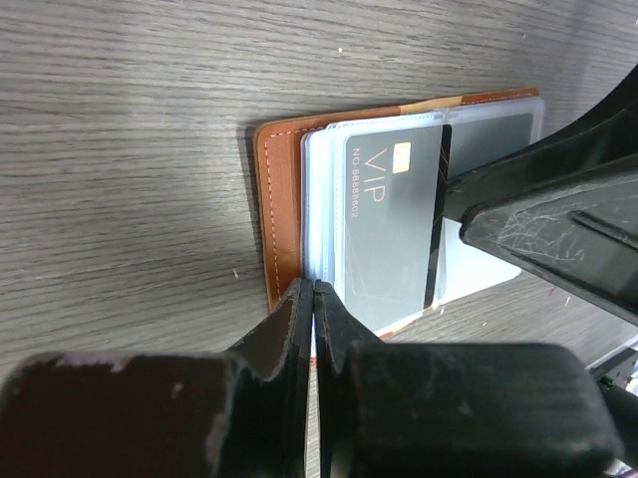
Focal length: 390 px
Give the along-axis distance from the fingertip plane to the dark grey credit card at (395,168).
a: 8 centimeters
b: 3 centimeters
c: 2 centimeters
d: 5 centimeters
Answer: b: 3 centimeters
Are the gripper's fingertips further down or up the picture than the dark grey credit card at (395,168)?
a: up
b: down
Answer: b: down
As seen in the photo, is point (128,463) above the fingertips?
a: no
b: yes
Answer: a: no
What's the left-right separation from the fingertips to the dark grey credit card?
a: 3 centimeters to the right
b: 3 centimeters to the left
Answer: a: 3 centimeters to the right
